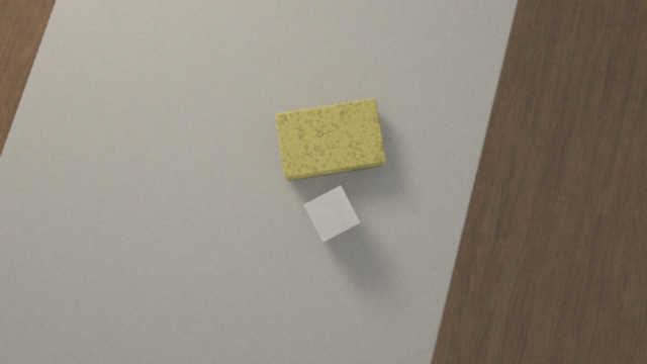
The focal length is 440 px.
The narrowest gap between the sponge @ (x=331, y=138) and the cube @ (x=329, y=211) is 0.7 in.
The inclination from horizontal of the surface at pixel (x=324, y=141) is 0 degrees.
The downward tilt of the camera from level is 84 degrees.
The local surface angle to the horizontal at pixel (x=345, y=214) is 0 degrees.
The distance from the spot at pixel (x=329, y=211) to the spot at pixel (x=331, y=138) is 3.3 in.
